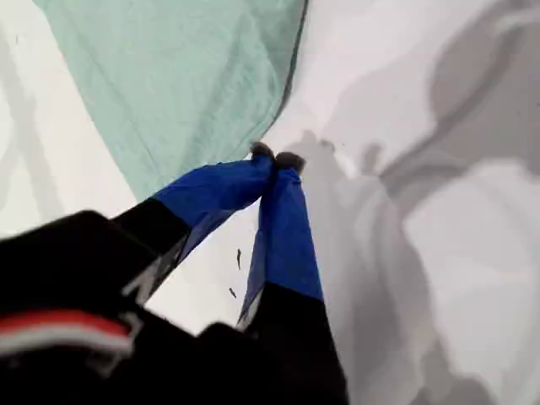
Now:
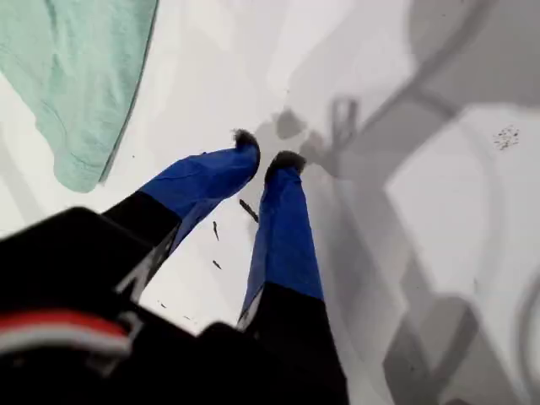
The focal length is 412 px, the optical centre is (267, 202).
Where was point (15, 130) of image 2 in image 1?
[44, 110]
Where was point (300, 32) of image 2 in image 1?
[368, 98]
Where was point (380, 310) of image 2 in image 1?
[393, 381]
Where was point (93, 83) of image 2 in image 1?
[141, 89]
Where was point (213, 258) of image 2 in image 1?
[230, 286]
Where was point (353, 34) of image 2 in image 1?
[422, 114]
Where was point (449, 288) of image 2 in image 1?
[468, 378]
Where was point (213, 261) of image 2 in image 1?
[230, 288]
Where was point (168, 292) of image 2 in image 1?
[173, 309]
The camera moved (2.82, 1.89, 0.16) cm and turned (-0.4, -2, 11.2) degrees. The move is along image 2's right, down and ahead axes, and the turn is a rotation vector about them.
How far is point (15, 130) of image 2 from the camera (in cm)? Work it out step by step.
In image 1: (44, 110)
Lens distortion: small
Corrected for the turn = (44, 110) rotated by (0.4, 2, -11.2) degrees = (48, 152)
Disparity in x = 48 − 15 = 33 px
Pixels from centre = 48 − 267 = -219 px
Depth = (focal length × move right − pixels from centre × move ahead) / disparity = (412 × 2.82 − (-219) × 0.16) / 33 = (1161.84 − (-35.04)) / 33 = 1196.88 / 33 = 36.3 cm
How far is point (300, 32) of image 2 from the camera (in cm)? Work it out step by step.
In image 1: (368, 98)
Lens distortion: small
Corrected for the turn = (368, 98) rotated by (0.4, 2, -11.2) degrees = (361, 75)
Disparity in x = 361 − 300 = 61 px
Pixels from centre = 361 − 267 = 94 px
Depth = (focal length × move right − pixels from centre × move ahead) / disparity = (412 × 2.82 − 94 × 0.16) / 61 = (1161.84 − 15.04) / 61 = 1146.8 / 61 = 18.8 cm
